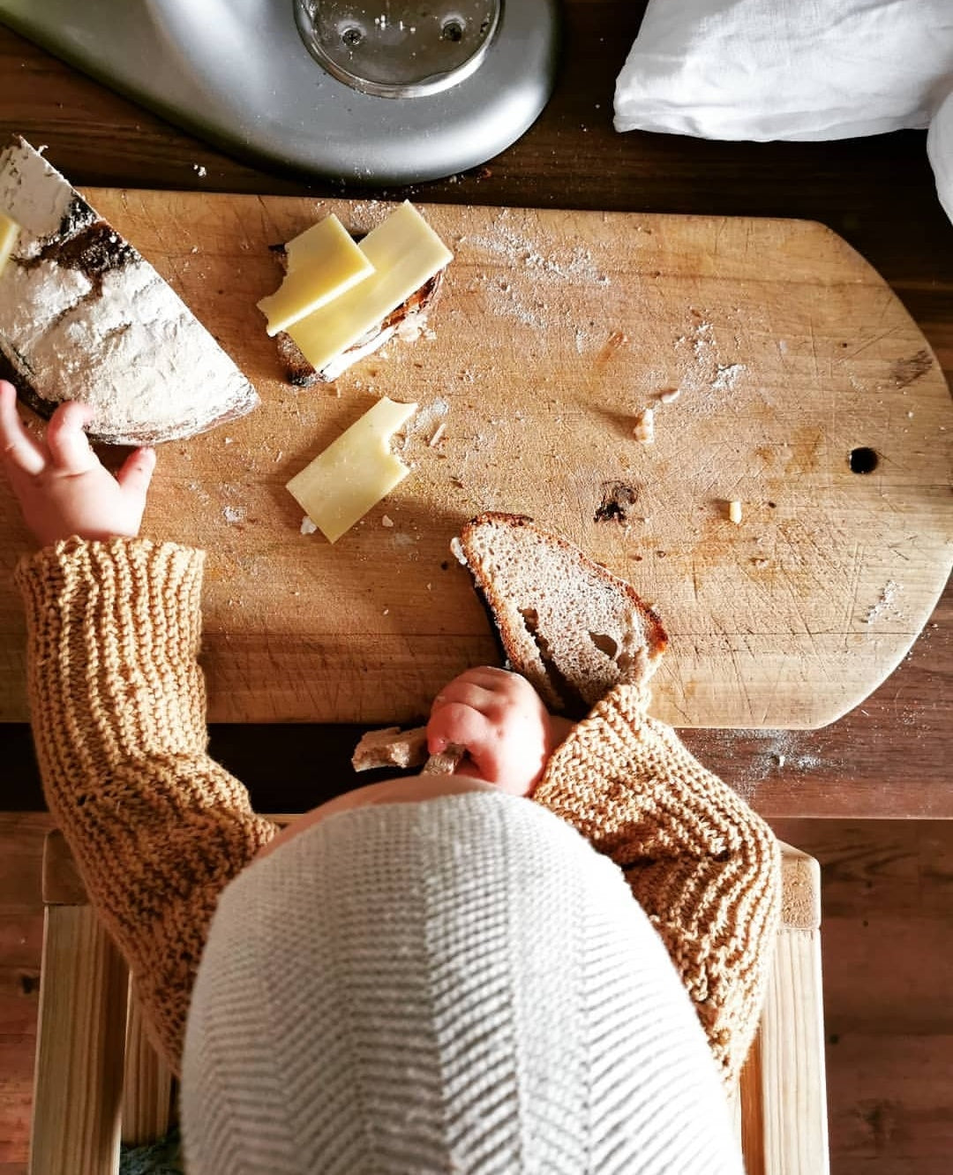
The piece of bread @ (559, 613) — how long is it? The actual length of the piece of bread @ (559, 613) is close to 10.9 cm.
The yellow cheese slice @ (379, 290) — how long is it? The actual length of the yellow cheese slice @ (379, 290) is close to 8.3 cm.
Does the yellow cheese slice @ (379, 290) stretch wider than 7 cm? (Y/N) N.
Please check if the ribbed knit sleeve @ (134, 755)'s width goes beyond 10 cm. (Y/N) N.
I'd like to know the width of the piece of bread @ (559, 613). For the piece of bread @ (559, 613), the width is 6.5 cm.
